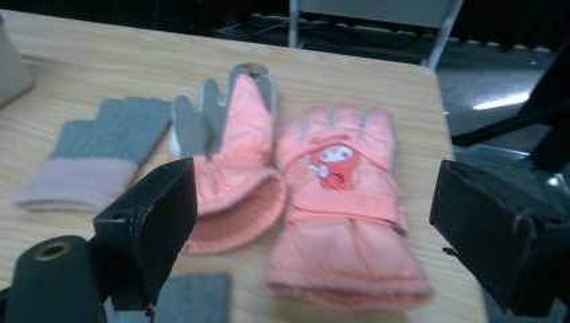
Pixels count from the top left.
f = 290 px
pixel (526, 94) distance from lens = 147.7 cm
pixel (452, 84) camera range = 152.3 cm
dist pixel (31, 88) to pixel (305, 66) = 35.3 cm
